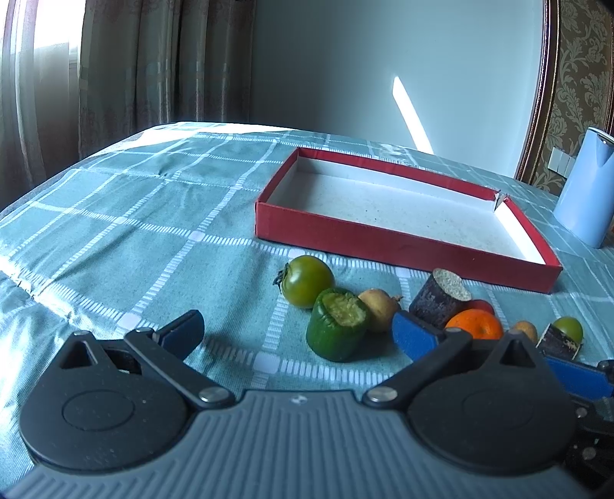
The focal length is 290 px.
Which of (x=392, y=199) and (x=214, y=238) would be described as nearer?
(x=214, y=238)

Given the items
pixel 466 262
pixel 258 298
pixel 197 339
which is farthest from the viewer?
pixel 466 262

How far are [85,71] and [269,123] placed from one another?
0.883 m

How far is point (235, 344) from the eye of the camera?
0.506 feet

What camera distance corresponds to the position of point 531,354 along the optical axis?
0.064m

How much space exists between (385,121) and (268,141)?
2.538ft

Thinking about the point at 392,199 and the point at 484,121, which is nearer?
the point at 392,199

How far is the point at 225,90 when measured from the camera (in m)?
1.087

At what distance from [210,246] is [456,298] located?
0.629ft

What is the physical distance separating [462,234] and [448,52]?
3.168ft

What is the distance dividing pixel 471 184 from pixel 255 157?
32.7 centimetres

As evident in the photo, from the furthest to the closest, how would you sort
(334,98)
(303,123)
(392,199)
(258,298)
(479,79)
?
(303,123), (334,98), (479,79), (392,199), (258,298)

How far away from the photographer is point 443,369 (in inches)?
2.76

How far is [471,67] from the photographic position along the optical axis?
0.792 meters

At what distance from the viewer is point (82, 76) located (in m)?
0.503

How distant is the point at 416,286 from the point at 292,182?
0.668 ft

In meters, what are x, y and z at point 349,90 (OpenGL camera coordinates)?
(0.210, 0.637, -1.061)

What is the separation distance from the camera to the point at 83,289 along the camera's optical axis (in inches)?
6.50

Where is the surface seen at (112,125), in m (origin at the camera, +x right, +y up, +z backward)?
(-0.592, 0.374, -0.714)

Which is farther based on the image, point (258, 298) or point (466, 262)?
point (466, 262)

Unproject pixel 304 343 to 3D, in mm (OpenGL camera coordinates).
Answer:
(3, -59, -163)

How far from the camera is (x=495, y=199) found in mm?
355

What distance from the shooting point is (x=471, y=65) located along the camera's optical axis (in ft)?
2.590
